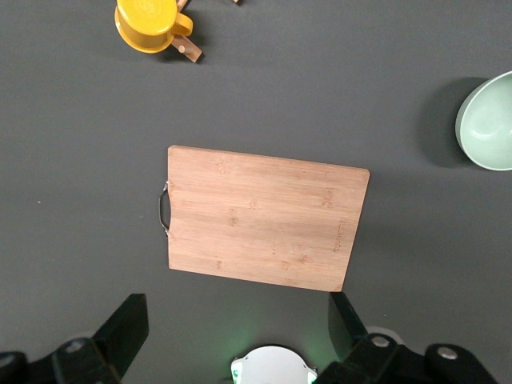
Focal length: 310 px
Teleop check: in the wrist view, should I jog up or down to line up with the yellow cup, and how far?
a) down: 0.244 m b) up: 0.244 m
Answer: b)
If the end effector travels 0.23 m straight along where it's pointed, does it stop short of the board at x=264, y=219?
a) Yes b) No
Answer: a)
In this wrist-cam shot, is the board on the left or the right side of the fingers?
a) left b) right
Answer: b)
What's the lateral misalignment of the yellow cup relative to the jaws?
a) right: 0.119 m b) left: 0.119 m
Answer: b)
